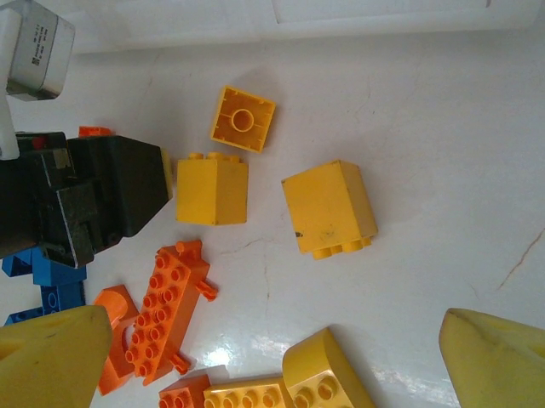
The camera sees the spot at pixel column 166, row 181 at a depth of 220 mm.
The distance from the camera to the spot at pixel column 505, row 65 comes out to 146 mm.
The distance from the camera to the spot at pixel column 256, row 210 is 213 mm.
